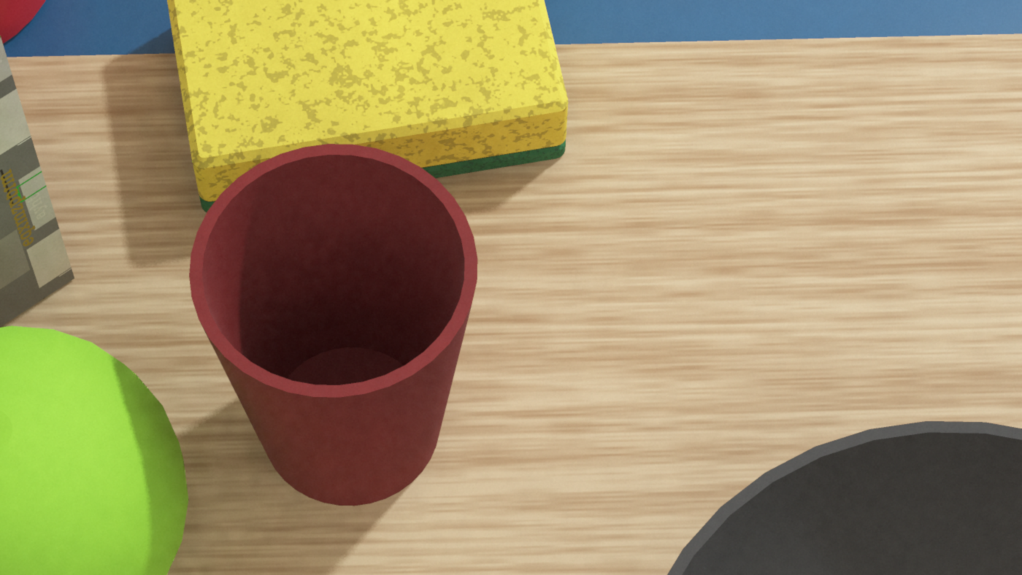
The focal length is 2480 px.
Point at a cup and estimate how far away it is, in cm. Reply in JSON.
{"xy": [338, 311], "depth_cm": 64.0}
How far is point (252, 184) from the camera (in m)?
0.584
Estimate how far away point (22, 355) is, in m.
0.578
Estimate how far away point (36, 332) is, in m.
0.590
